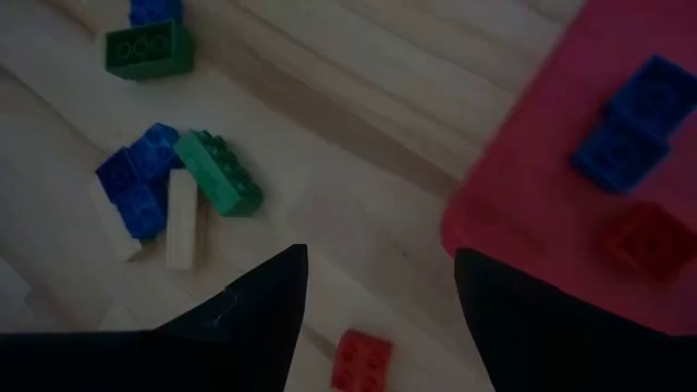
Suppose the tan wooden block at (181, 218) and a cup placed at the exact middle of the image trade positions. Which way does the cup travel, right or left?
left
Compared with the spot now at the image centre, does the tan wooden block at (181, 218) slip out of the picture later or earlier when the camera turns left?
later
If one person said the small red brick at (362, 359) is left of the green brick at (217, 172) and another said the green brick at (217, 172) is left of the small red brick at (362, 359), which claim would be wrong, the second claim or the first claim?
the first claim
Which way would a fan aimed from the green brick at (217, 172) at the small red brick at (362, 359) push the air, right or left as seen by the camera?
right
